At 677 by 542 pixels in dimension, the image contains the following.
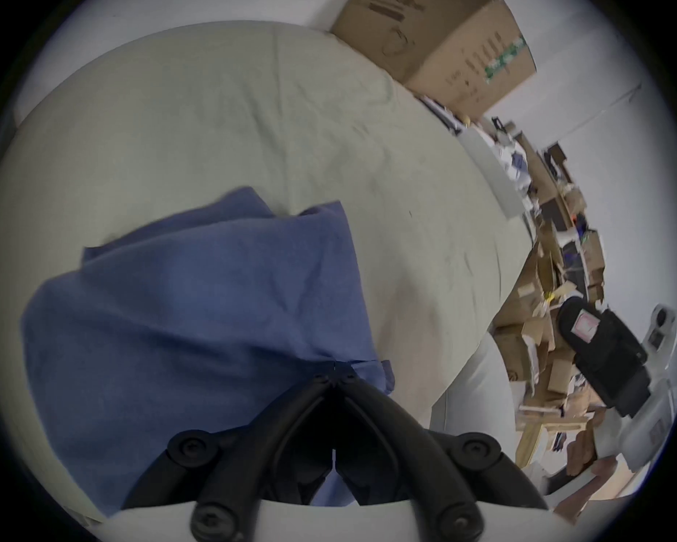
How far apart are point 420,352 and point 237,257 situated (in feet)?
0.56

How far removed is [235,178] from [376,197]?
131mm

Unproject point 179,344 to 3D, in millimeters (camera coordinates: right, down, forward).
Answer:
(-96, 44, 96)

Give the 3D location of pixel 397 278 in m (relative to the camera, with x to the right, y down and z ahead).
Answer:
(0.052, 0.007, 0.177)

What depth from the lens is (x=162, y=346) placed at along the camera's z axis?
9.1cm

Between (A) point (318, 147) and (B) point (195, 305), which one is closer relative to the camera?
(B) point (195, 305)

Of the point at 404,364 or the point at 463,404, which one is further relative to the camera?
the point at 463,404

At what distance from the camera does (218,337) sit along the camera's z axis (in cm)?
10.6

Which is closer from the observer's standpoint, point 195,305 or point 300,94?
point 195,305

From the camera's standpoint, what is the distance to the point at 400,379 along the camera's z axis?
6.06 inches

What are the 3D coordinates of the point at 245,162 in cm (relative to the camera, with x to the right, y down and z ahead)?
(-7.7, -9.1, 14.5)

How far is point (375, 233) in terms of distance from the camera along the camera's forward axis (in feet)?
0.59

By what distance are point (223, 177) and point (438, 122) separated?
53.5 cm

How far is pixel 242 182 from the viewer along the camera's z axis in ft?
0.46

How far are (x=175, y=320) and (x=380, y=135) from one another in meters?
0.30

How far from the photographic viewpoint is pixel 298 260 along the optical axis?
0.446ft

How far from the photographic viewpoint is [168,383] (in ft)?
0.28

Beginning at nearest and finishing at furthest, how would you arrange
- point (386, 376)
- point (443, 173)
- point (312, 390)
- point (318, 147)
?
point (312, 390)
point (386, 376)
point (318, 147)
point (443, 173)

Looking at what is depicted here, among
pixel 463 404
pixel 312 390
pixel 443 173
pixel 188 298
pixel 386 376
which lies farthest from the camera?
pixel 443 173

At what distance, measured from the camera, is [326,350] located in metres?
0.13

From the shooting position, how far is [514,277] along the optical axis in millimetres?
324

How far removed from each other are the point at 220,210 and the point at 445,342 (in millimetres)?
233

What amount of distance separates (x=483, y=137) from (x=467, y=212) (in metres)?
0.34
